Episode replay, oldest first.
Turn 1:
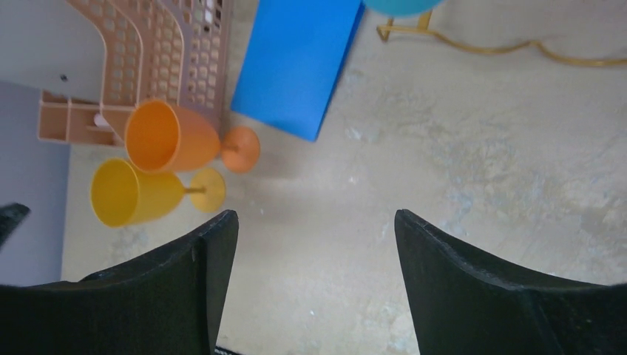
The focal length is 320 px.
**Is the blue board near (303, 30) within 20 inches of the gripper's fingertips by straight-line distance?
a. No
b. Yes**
b

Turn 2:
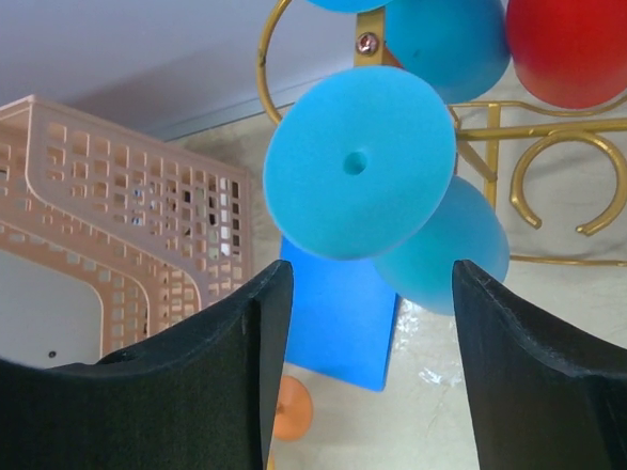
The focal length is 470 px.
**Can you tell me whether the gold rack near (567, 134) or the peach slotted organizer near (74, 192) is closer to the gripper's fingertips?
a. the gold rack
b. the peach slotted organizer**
a

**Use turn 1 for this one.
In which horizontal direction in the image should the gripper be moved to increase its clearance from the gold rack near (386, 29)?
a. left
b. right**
a

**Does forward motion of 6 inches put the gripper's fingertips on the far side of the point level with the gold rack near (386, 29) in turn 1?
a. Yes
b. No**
b

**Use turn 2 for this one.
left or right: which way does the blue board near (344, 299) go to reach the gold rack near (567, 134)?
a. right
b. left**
a

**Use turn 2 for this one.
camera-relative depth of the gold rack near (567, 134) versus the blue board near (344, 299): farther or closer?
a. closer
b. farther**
a

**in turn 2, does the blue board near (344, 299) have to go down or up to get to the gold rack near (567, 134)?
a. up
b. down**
a

